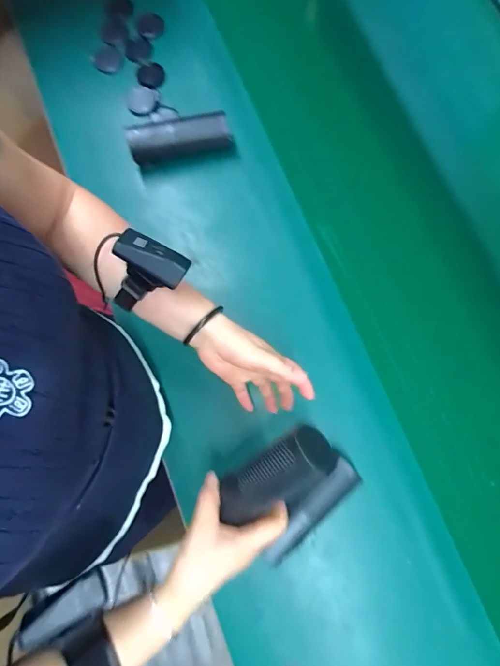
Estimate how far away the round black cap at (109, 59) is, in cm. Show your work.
Edges: (107, 44), (107, 75)
Actual span ≈ 5.6 cm
Span in the image = 75 − 44 = 31 px
Focal length ≈ 370 px
Depth = focal length × actual span / span in the image = 370 × 5.6 / 31 = 66.8 cm
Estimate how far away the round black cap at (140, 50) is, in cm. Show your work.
Edges: (125, 50), (152, 50)
Actual span ≈ 5.1 cm
Span in the image = 152 − 125 = 27 px
Depth = focal length × actual span / span in the image = 370 × 5.1 / 27 = 69.9 cm
